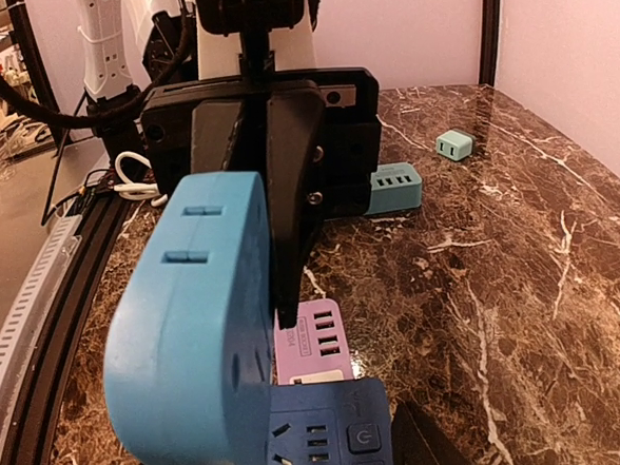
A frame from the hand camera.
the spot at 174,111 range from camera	4.9 in
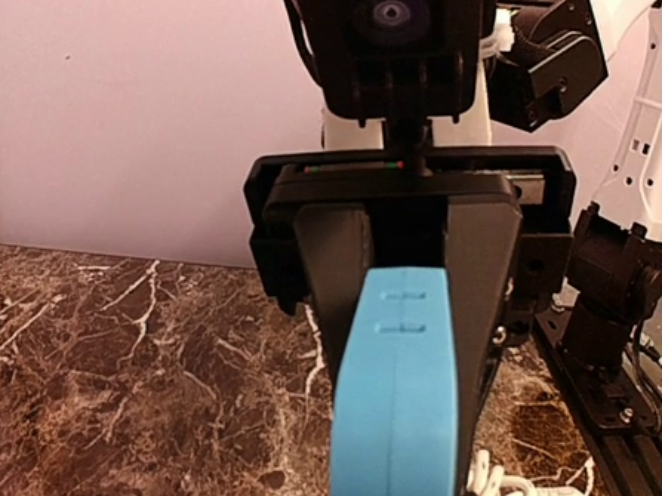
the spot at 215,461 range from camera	12.3 in
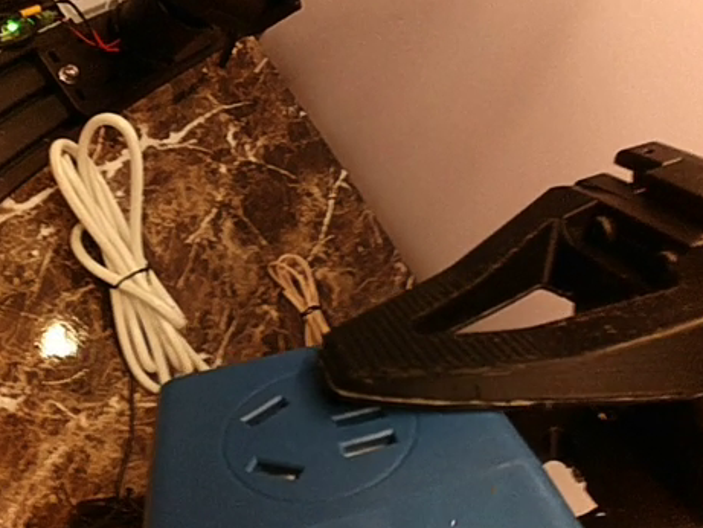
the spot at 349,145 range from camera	25.4 in
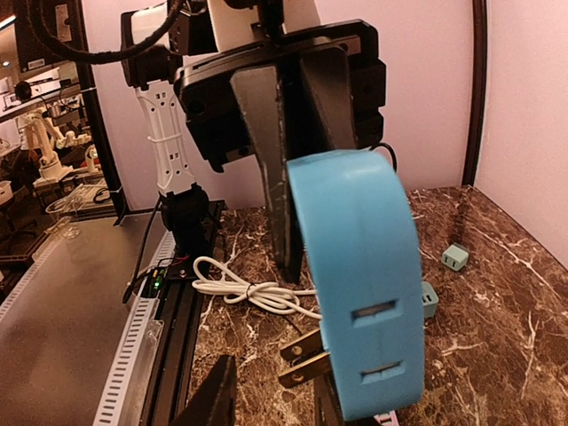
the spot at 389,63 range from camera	25.4 in
